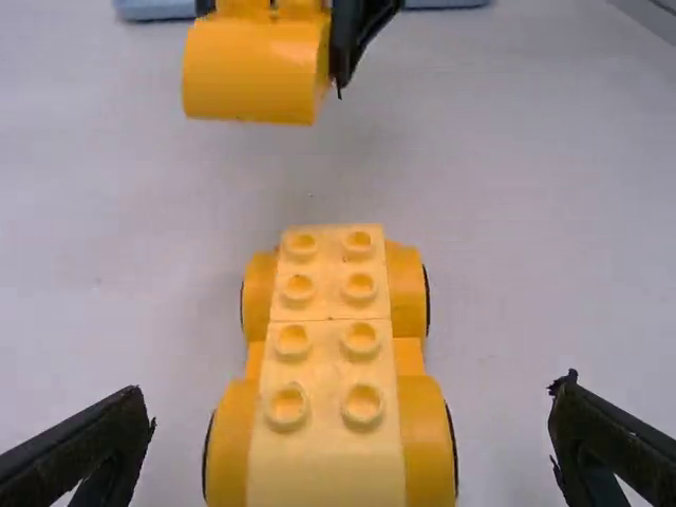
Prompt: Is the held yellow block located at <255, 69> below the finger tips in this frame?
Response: no

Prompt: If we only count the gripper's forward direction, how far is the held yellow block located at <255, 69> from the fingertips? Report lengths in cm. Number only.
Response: 3.4

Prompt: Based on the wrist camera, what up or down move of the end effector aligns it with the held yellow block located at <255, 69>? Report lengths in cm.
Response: 7.0 up

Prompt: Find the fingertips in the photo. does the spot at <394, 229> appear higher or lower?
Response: higher

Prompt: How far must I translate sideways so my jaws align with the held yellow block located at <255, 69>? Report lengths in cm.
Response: 2.2 to the left

